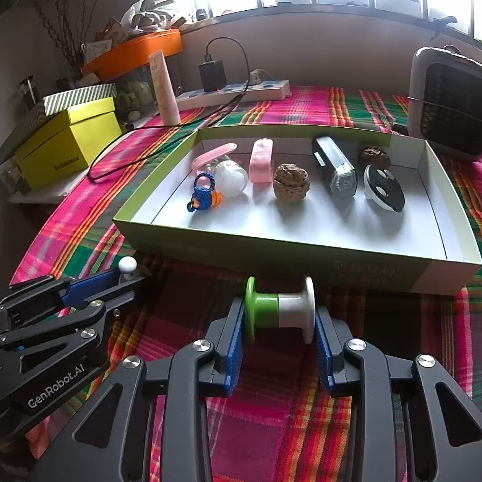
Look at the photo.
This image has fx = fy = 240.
**Question:** Estimate, in the real 3D scene, the distance from the green-and-white spool at (x=280, y=309) to the power strip at (x=236, y=92).
**Answer:** 16.8 inches.

**Question:** I'm trying to figure out if the walnut at (x=291, y=183) or the green-and-white spool at (x=280, y=309) is closer to the camera. Which?
**Answer:** The green-and-white spool.

**Question:** Of the two, the cream tube at (x=165, y=88) and the blue crocheted charm at (x=203, y=193), which is closest to the camera?
**Answer:** The blue crocheted charm.

**Question:** Which of the two, the lid at (x=373, y=270) or the power strip at (x=236, y=92), is further from the camera?
**Answer:** The power strip.

